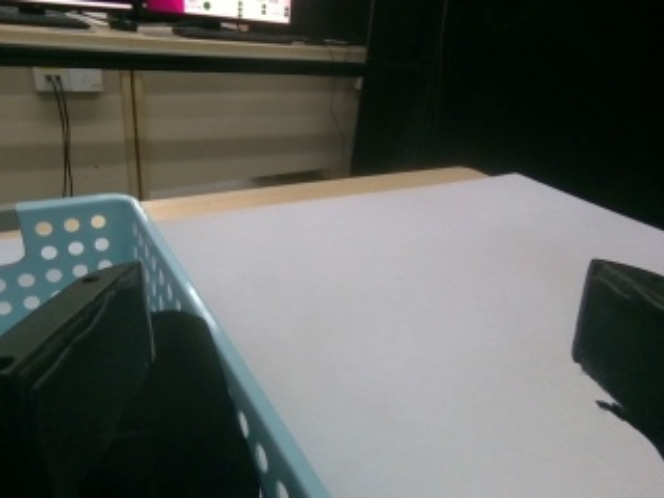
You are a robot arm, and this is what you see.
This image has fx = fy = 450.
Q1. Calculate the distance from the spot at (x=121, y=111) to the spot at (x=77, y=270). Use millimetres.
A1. ~1229mm

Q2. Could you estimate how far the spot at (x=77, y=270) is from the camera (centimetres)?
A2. It's about 27.8cm away.

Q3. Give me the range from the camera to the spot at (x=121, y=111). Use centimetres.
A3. Approximately 132.7cm.

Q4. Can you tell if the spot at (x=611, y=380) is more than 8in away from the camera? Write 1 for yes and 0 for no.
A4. 0

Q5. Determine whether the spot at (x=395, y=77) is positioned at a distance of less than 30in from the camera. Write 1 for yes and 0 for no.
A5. 0

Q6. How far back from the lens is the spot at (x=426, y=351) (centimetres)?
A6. Roughly 32.0cm from the viewpoint.

